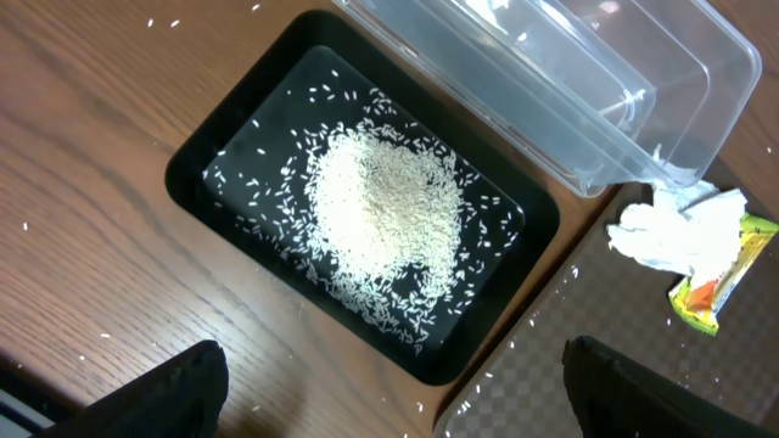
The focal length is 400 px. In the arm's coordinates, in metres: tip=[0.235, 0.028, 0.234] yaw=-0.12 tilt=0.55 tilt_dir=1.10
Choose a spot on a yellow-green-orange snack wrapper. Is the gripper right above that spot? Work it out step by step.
Yellow-green-orange snack wrapper: at (699, 303)
Spot straight below the gripper: (331, 275)
Offset right in the picture ≈ 0.354 m
Offset up in the picture ≈ -0.029 m
Picture right, in the arm's axes = (cos(yaw), sin(yaw)) = (cos(-0.12), sin(-0.12)) = (0.993, -0.120)
Picture up, in the arm's axes = (-sin(yaw), cos(yaw)) = (0.120, 0.993)
Move = offset right × picture right + offset up × picture up = 0.354 × (0.993, -0.120) + (-0.029) × (0.120, 0.993) = (0.348, -0.071) m
New position = tip + move = (0.235, 0.028) + (0.348, -0.071) = (0.583, -0.043) m
Length of the move = √(0.348² + (-0.071)²) = 0.355 m
Lined up (within 0.02 m)? 0.355 ≥ 0.02, so no
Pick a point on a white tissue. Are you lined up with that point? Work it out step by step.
White tissue: at (677, 235)
Spot straight below the gripper: (331, 275)
Offset right in the picture ≈ 0.320 m
Offset up in the picture ≈ 0.038 m
Picture right, in the arm's axes = (cos(yaw), sin(yaw)) = (cos(-0.12), sin(-0.12)) = (0.993, -0.120)
Picture up, in the arm's axes = (-sin(yaw), cos(yaw)) = (0.120, 0.993)
Move = offset right × picture right + offset up × picture up = 0.320 × (0.993, -0.120) + 0.038 × (0.120, 0.993) = (0.322, -0.001) m
New position = tip + move = (0.235, 0.028) + (0.322, -0.001) = (0.557, 0.027) m
Length of the move = √(0.322² + (-0.001)²) = 0.322 m
Lined up (within 0.02 m)? 0.322 ≥ 0.02, so no
